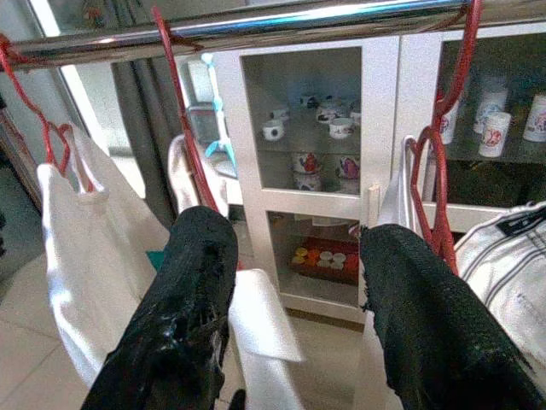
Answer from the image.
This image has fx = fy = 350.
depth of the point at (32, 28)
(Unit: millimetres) 1058 millimetres.
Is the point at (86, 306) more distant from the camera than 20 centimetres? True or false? True.
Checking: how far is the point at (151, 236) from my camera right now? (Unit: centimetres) 51 centimetres.
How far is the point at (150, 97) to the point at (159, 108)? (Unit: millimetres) 41 millimetres.
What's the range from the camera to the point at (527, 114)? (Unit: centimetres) 68 centimetres.
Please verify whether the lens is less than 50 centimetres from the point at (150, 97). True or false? False.
